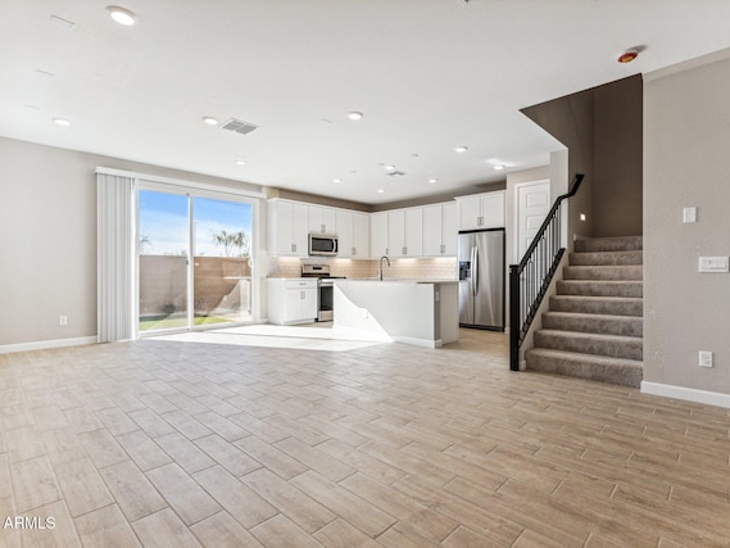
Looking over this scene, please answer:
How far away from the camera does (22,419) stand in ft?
9.13

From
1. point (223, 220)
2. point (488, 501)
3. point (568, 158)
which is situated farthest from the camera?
point (223, 220)

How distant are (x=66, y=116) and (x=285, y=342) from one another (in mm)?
3816

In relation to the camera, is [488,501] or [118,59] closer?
[488,501]

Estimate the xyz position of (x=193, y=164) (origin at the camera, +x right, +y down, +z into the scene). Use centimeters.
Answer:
(-281, -179, 615)

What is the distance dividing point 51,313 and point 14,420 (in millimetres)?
3134

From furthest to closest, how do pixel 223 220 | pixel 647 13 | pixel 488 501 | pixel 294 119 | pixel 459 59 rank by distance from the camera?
1. pixel 223 220
2. pixel 294 119
3. pixel 459 59
4. pixel 647 13
5. pixel 488 501

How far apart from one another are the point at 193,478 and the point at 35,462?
39.0 inches

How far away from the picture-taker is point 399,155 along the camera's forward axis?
5618mm

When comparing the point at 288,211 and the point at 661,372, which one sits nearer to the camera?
the point at 661,372

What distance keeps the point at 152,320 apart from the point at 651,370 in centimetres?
681

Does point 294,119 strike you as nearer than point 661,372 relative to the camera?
No

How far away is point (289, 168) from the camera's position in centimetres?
639

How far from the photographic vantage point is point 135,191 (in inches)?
235

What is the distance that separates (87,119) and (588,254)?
641cm

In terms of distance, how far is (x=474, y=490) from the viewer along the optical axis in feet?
5.96

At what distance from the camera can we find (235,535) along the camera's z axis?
1528 millimetres

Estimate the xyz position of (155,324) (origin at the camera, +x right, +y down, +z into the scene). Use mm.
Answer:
(-3517, 842, 6330)

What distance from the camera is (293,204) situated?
7.95 m

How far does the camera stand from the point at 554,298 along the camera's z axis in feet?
14.9

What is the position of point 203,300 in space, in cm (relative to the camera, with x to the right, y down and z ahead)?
(-297, 50, 691)

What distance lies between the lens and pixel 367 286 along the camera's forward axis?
609 centimetres

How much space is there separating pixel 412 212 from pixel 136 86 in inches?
234
